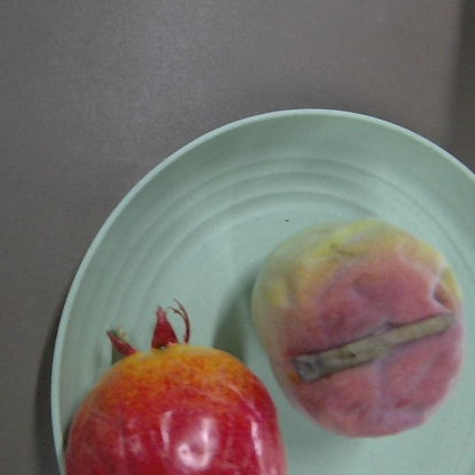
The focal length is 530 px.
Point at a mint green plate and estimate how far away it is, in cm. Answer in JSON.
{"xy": [190, 236], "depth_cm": 23.2}
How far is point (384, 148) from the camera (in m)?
0.241
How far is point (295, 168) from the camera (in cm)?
24.3
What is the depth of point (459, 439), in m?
0.250
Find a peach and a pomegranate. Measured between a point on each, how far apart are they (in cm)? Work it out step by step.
Peach: at (357, 305), depth ~ 18.3 cm
Pomegranate: at (174, 431), depth ~ 16.2 cm
Offset in the image plane ~ 7.3 cm
Depth offset = 18.3 - 16.2 = 2.1 cm
Total distance = sqrt(offset in the image plane**2 + depth offset**2) = sqrt(7.3**2 + 2.1**2) = 7.6 cm
